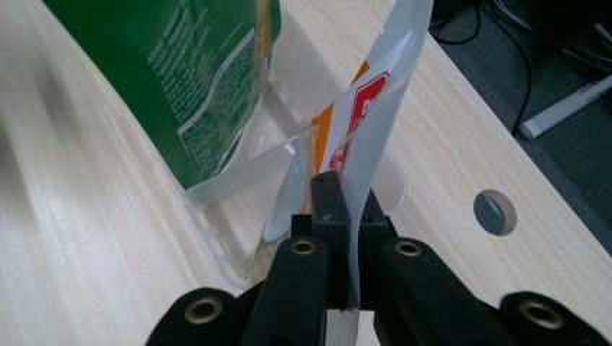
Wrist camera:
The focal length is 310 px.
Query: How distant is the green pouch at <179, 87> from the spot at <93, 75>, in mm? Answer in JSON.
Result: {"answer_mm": 233}
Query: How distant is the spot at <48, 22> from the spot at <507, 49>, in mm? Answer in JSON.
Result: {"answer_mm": 1600}
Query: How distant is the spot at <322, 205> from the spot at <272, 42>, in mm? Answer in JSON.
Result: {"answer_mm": 231}
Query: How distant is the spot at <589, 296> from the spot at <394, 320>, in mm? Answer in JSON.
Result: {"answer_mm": 374}
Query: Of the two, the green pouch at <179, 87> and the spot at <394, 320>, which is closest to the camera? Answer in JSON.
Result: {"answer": "spot at <394, 320>"}
